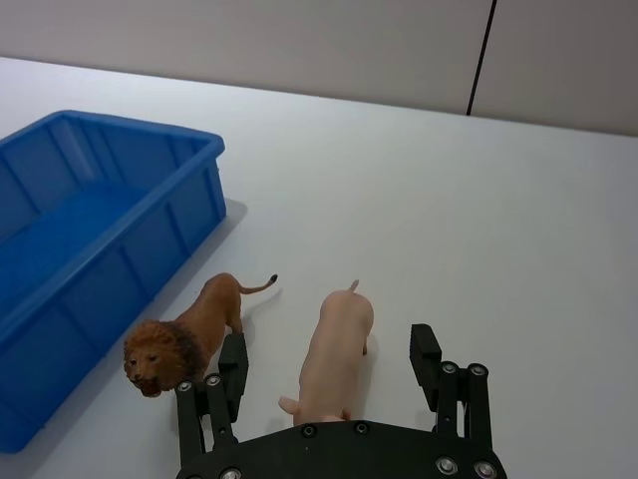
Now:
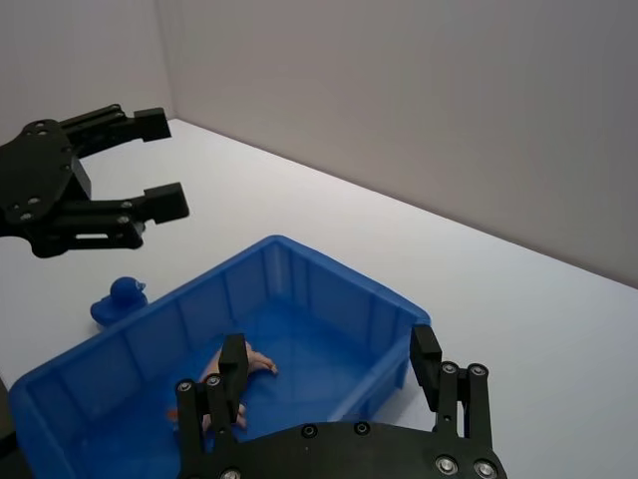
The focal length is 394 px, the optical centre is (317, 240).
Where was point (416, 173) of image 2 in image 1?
[222, 47]
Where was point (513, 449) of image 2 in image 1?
[323, 234]
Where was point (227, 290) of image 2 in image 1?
[15, 175]
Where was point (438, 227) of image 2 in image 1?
[255, 95]
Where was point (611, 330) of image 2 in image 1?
[403, 137]
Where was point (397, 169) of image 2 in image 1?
[204, 48]
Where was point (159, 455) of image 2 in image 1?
out of view
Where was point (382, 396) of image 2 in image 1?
[197, 224]
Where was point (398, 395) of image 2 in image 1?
[219, 226]
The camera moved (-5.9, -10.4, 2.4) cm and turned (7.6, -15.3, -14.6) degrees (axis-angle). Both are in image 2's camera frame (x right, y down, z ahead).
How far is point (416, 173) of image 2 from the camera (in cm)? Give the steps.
In image 1: (222, 47)
Lens distortion: small
Without the rotation = (222, 47) rotated by (-7.6, 15.3, 14.6) degrees = (372, 106)
Shift in y = 106 - 173 = -67 px
Pixels from centre = 106 - 240 = -134 px
Depth = (focal length * move down - pixels from centre * move ahead) / shift = (394 * (-10.4) - (-134) * 2.4) / (-67) = (-4097.6 - (-321.6)) / (-67) = -3776 / (-67) = 56.4 cm
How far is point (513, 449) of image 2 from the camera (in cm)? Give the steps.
In image 1: (323, 234)
Lens distortion: small
Without the rotation = (323, 234) rotated by (-7.6, 15.3, 14.6) degrees = (425, 303)
Shift in y = 303 - 449 = -146 px
Pixels from centre = 303 - 240 = 63 px
Depth = (focal length * move down - pixels from centre * move ahead) / shift = (394 * (-10.4) - 63 * 2.4) / (-146) = (-4097.6 - 151.2) / (-146) = -4248.8 / (-146) = 29.1 cm
